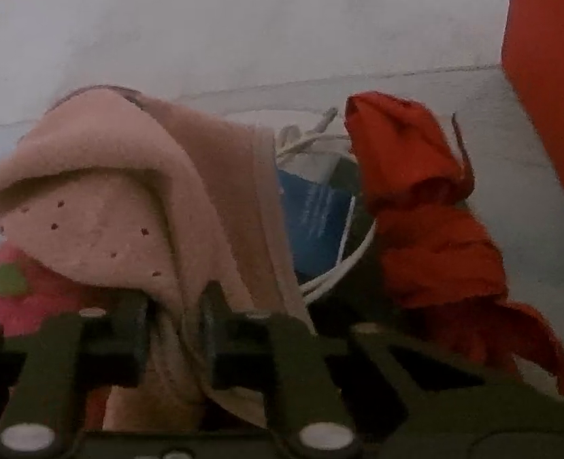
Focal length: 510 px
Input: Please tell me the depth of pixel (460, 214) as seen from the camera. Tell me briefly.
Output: Roughly 0.201 m from the viewpoint.
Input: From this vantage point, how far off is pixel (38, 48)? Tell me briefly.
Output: Roughly 0.415 m from the viewpoint.
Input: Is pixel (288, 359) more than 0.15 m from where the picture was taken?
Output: no
